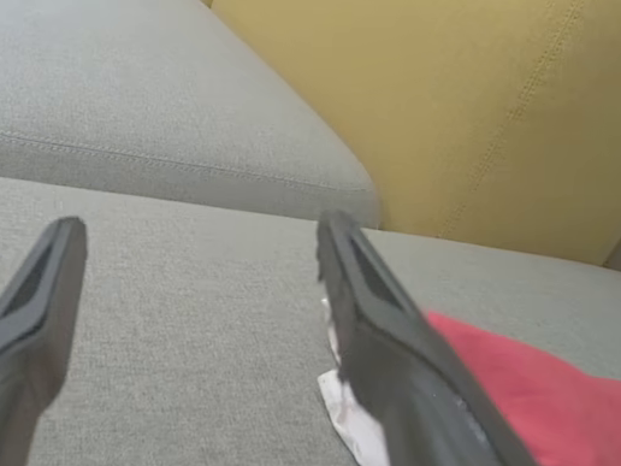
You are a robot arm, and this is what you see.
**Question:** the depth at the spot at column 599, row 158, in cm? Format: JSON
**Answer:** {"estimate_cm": 75.3}

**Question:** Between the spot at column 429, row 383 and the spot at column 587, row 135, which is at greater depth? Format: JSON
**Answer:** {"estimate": "spot at column 587, row 135"}

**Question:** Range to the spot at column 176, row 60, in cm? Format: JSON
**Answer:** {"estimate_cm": 77.8}

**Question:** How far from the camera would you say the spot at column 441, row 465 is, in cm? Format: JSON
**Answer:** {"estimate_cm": 7.0}

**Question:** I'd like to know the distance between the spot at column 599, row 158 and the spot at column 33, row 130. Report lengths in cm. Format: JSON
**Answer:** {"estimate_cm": 64.2}

